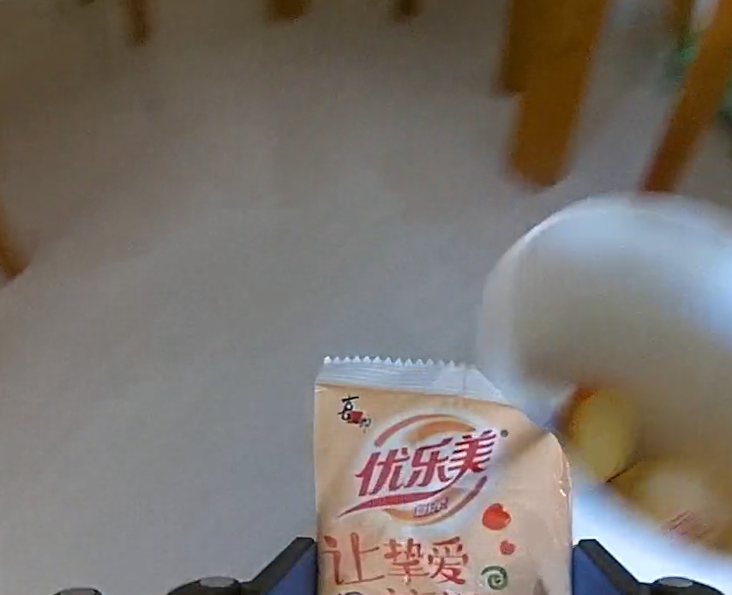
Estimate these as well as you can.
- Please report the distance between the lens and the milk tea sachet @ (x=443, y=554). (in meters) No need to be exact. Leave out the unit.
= 0.12
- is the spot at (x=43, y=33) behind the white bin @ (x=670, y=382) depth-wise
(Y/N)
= Y
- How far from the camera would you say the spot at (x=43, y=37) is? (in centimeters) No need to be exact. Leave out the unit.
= 120
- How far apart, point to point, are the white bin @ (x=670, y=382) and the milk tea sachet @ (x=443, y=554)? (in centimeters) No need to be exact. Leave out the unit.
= 34
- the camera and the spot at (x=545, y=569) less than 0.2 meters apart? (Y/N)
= Y
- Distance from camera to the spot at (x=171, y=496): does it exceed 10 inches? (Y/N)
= Y
